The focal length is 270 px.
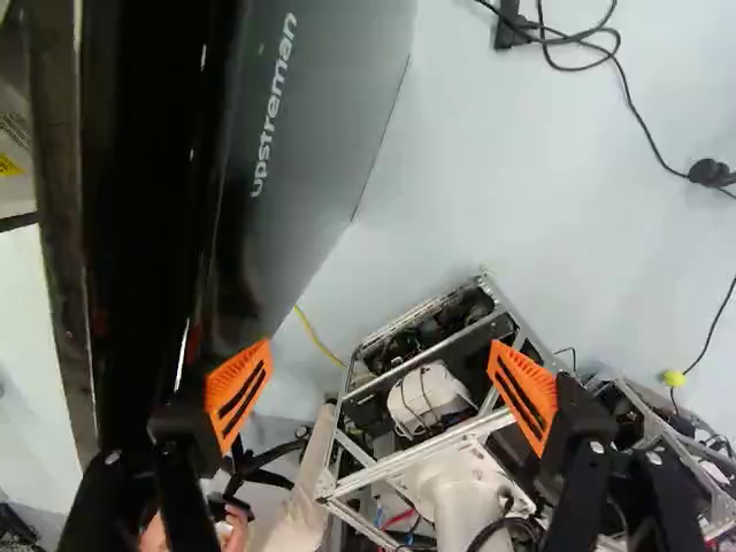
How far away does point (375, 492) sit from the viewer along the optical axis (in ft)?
2.187

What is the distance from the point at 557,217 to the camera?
2.768 ft

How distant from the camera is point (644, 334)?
3.297ft

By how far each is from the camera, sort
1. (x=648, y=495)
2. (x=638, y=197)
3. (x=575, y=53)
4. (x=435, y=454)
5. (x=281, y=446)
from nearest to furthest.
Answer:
1. (x=648, y=495)
2. (x=435, y=454)
3. (x=575, y=53)
4. (x=638, y=197)
5. (x=281, y=446)

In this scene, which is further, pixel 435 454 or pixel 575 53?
pixel 575 53

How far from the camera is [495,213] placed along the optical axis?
846 mm

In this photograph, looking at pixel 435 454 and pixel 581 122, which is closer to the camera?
pixel 435 454

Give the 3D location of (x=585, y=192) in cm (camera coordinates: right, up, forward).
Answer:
(61.6, 28.6, 80.8)

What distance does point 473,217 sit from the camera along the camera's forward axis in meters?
0.854

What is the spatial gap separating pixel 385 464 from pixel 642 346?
1123 mm

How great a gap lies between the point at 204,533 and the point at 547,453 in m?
0.129

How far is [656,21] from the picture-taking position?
2.048ft

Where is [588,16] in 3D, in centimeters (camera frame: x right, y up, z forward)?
(50.8, 66.0, 63.3)

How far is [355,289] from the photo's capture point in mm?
977

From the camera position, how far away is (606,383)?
99.5cm

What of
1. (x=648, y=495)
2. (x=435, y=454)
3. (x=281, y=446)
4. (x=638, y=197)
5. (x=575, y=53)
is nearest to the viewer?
(x=648, y=495)

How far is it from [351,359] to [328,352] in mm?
195

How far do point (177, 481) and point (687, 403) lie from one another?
1.728 meters

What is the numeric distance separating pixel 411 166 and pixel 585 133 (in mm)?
485

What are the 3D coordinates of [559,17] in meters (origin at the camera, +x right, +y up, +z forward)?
(0.438, 0.656, 0.638)

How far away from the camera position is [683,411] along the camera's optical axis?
3.577 feet

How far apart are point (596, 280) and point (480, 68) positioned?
75.3 cm

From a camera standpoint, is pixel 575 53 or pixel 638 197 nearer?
pixel 575 53
